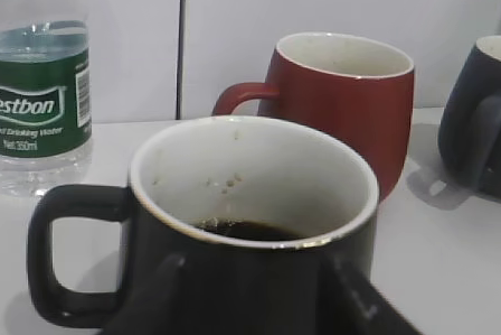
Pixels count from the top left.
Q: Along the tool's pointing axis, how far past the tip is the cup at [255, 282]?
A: 2.3cm
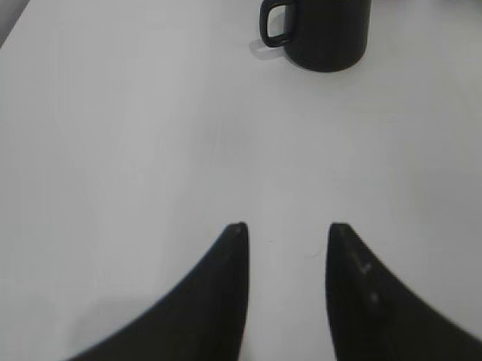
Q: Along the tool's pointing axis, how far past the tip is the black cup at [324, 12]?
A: 32.6cm
